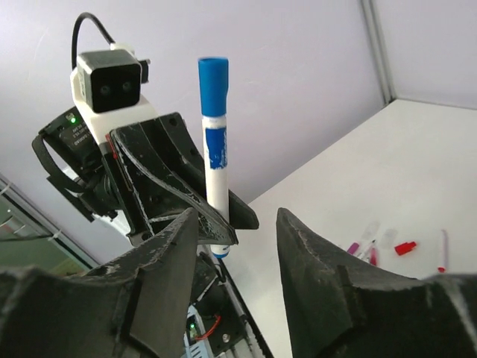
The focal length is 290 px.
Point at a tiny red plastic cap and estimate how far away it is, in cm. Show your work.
Location: (402, 247)
Endpoints: (395, 251), (417, 244)
Size in the image = sqrt((417 - 395)^2 + (251 - 244)^2) = 23 px
True size: about 3.8 cm
Distance from the camera = focal length * true size / size in the image = 290 * 3.8 / 23 = 47.9 cm
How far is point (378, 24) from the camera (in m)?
0.82
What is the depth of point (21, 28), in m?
0.56
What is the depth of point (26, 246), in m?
0.71
